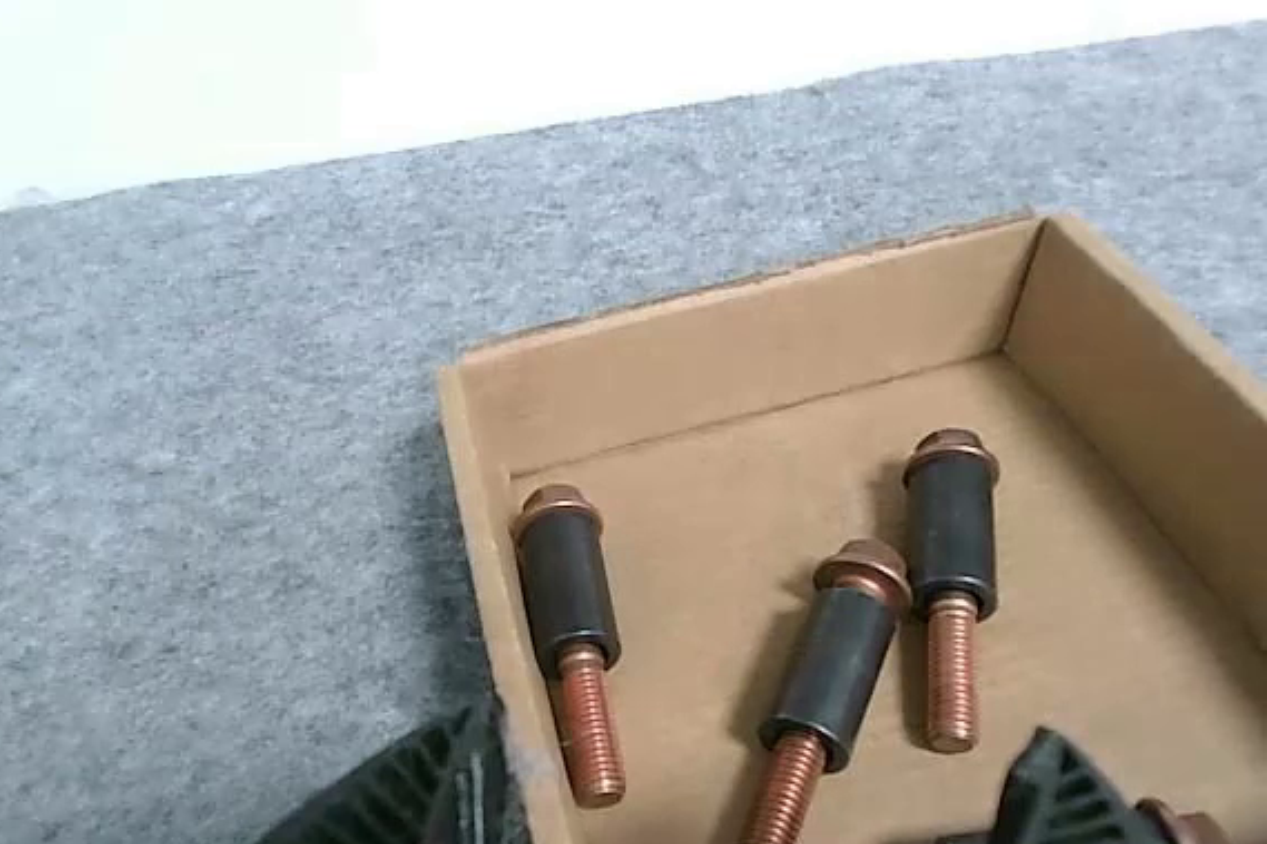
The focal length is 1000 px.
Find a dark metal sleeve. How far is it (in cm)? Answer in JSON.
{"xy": [849, 629], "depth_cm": 19.9}
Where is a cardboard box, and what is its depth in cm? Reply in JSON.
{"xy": [740, 422], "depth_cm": 26.1}
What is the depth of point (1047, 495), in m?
0.234
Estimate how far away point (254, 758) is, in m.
0.215
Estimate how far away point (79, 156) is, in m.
0.385
